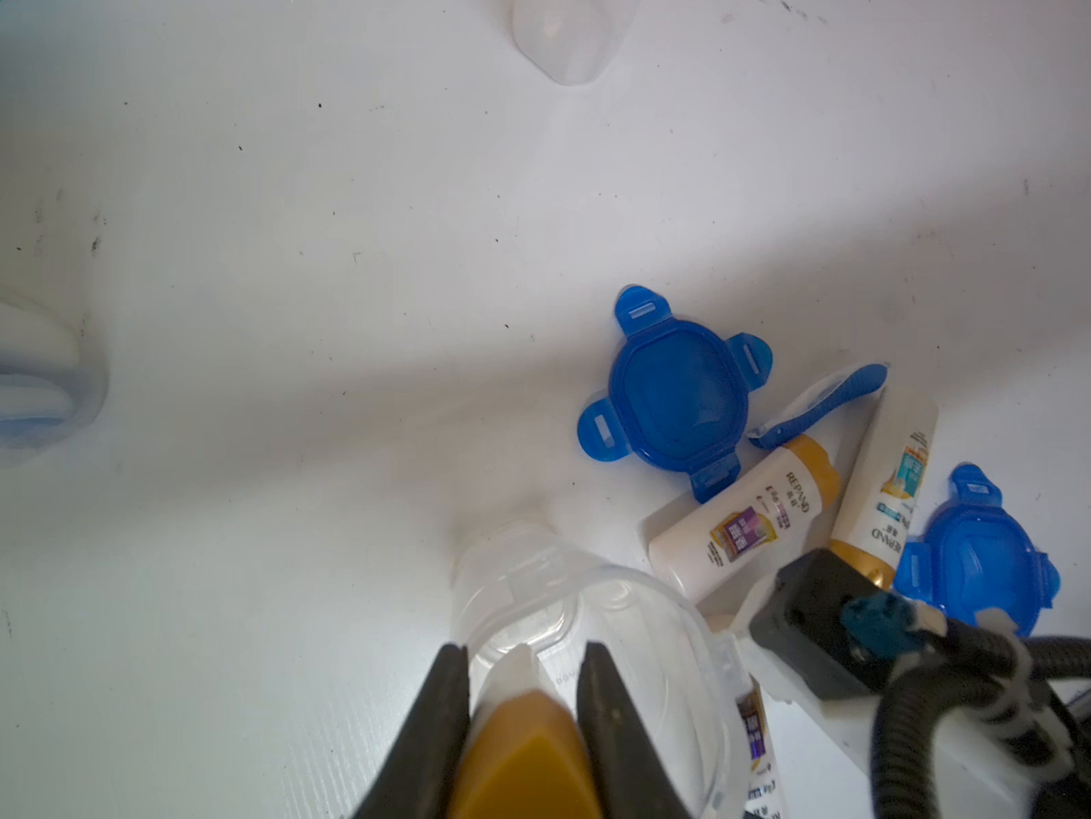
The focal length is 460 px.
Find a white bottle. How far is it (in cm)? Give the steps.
Position in the image: (567, 32)
Endpoints: (517, 42), (622, 42)
Size in the image = 622 - 517 = 105 px
Physical size ≈ 7.0 cm
Depth = focal length * physical size / size in the image = 460 * 7.0 / 105 = 30.7 cm
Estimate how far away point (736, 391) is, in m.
0.275
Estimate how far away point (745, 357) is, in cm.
28.1
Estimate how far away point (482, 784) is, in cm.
6.1
